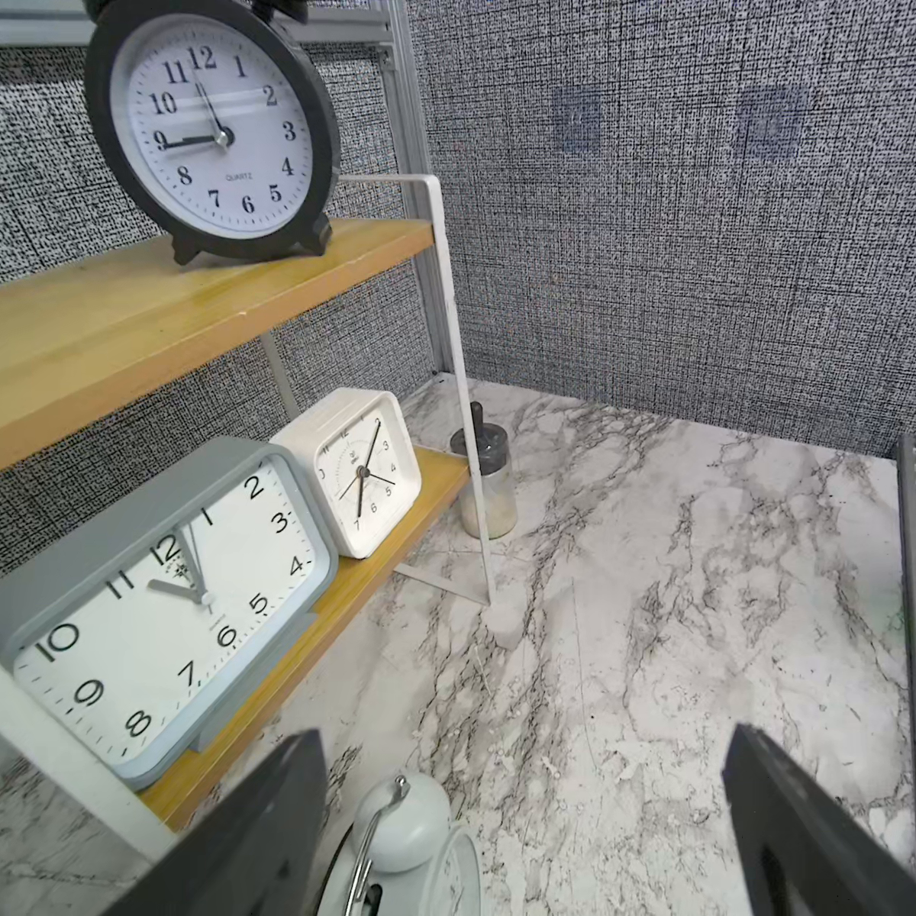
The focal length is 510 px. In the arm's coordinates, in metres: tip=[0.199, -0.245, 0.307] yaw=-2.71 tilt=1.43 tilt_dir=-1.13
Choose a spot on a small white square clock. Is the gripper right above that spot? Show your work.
Small white square clock: pixel (349, 443)
Where the gripper would land: below the image
Error right in the image ~ -0.110 m
Error up in the image ~ 0.225 m
Image right, in the arm's axes = (cos(yaw), sin(yaw)) = (cos(-2.71), sin(-2.71)) = (-0.908, -0.418)
Image up, in the arm's axes = (-sin(yaw), cos(yaw)) = (0.418, -0.908)
Move = error right * image right + error up * image up = -0.110 * (-0.908, -0.418) + 0.225 * (0.418, -0.908) = (0.194, -0.158) m
New position = tip + move = (0.199, -0.245) + (0.194, -0.158) = (0.393, -0.403) m
Distance to move = sqrt(0.194**2 + (-0.158)**2) = 0.250 m
Lined up (within 0.02 m)? 0.250 >= 0.02, so no
